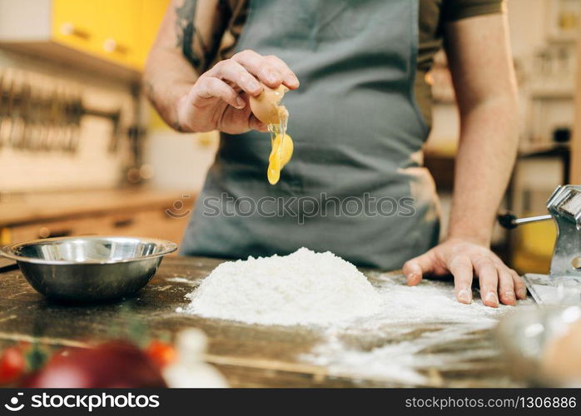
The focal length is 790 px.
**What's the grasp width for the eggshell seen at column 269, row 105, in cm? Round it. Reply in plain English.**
The physical width of the eggshell seen at column 269, row 105 comes out to 5cm.

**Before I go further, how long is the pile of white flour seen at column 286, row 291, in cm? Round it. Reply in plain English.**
Physically, the pile of white flour seen at column 286, row 291 is about 23cm in length.

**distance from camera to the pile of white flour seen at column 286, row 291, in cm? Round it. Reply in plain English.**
From the viewpoint of this photo, the pile of white flour seen at column 286, row 291 is 95cm away.

